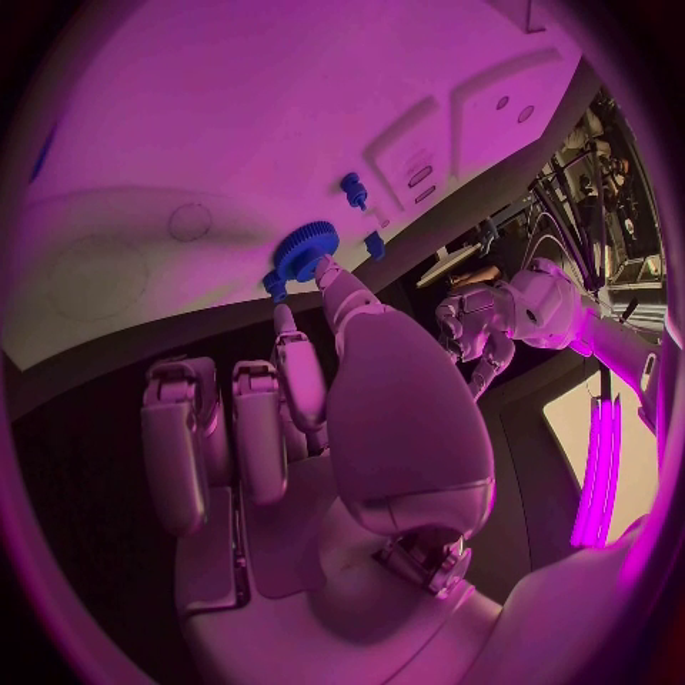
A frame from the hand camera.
### The gear at pixel (297, 256) is less than 0.09 metres from camera, true? (yes/no)
No.

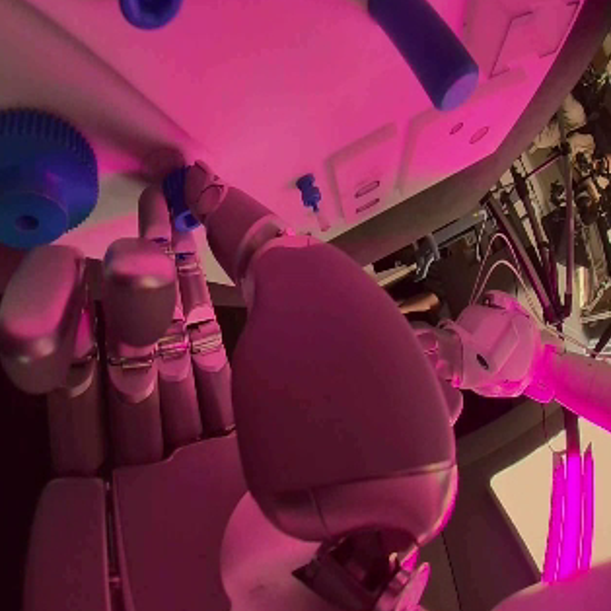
### The blue toothed knob at pixel (24, 176) is less than 0.11 metres from camera, true? (yes/no)
Yes.

